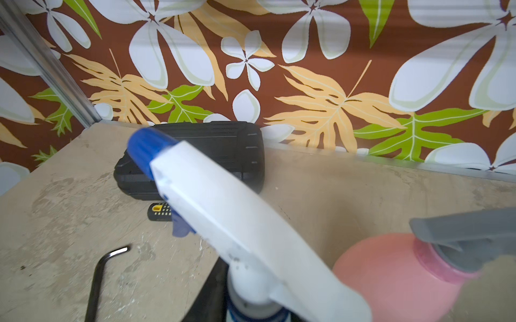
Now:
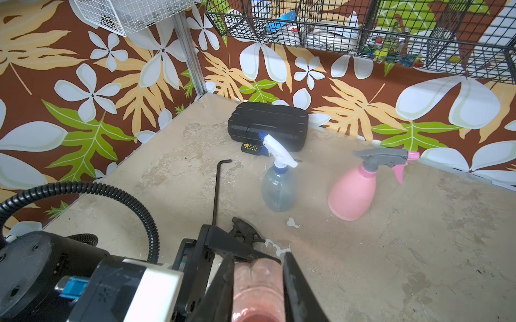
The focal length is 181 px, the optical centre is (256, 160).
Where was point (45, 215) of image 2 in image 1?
out of view
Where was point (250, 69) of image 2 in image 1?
[153, 71]
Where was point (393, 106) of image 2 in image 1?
[386, 95]
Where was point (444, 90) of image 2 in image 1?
[467, 55]
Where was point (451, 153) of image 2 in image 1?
[467, 149]
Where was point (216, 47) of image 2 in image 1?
[86, 43]
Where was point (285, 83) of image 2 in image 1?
[214, 86]
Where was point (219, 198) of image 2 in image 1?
out of view
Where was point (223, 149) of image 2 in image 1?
[116, 224]
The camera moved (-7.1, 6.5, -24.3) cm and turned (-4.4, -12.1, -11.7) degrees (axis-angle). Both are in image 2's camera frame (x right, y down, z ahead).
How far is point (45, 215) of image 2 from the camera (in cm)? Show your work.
Same point in image 1: out of view, so can't triangulate
Depth: about 51.6 cm
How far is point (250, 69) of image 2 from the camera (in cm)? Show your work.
Same point in image 1: (153, 71)
Lens distortion: small, but non-square pixels can throw off triangulation
Depth: about 65.3 cm
